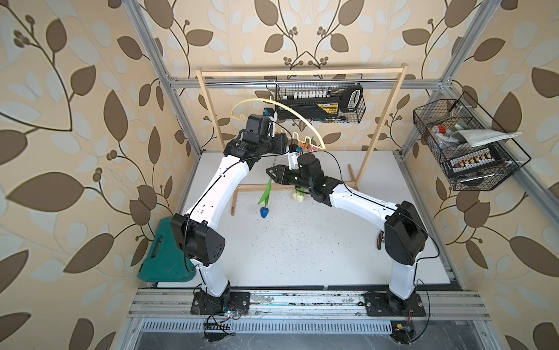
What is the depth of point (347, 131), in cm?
115.7
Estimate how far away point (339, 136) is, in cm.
118.3
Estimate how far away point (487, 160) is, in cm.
65.8
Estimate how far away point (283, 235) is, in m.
0.920
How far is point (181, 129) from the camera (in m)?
1.103
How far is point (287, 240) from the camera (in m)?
0.908
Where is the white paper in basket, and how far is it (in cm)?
(475, 137), 64.5 cm
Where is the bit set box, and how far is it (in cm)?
(487, 157), 66.3 cm
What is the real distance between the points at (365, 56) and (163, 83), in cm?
85.4
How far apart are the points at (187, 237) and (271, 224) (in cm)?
48.7
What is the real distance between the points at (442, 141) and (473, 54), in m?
0.364
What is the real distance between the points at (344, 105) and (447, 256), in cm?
77.7
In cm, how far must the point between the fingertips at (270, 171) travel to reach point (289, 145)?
12.9
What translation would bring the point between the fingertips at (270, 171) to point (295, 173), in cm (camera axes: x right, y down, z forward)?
9.6, 1.1, -9.2
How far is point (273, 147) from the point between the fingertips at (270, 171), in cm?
15.5
